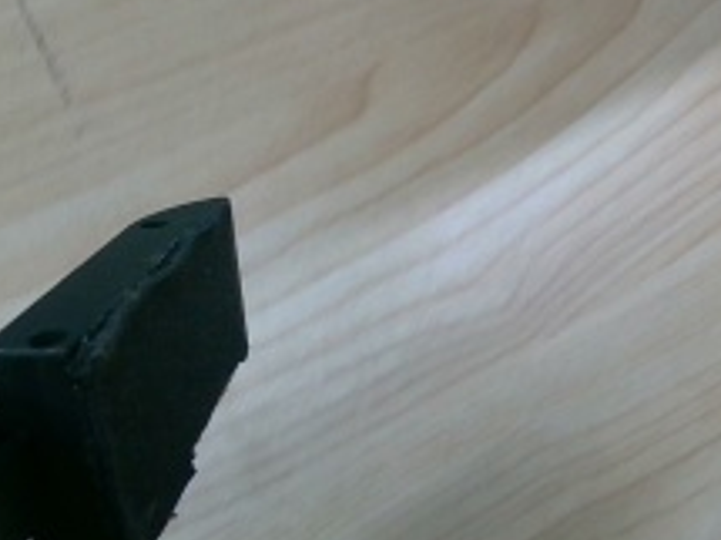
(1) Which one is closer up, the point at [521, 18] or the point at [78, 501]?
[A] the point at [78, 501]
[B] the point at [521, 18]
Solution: A
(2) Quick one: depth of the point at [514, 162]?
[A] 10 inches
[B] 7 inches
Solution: B
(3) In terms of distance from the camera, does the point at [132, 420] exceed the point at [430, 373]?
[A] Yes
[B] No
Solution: B
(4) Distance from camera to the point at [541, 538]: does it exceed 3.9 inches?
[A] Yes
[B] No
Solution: A
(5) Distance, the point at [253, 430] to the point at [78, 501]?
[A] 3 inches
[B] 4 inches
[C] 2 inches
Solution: A
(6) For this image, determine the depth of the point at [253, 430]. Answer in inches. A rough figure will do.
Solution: 6 inches
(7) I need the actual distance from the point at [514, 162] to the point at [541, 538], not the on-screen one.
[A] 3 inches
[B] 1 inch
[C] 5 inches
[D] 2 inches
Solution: A
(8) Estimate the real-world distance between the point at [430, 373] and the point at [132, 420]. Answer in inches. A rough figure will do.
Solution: 3 inches
